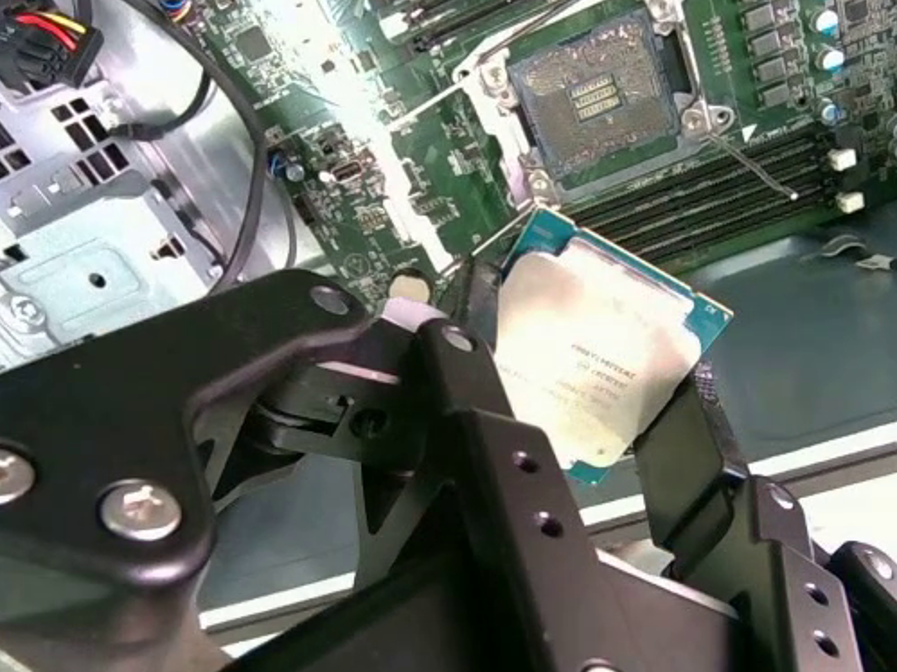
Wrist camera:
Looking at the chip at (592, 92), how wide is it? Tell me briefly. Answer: Just about 2.3 in.
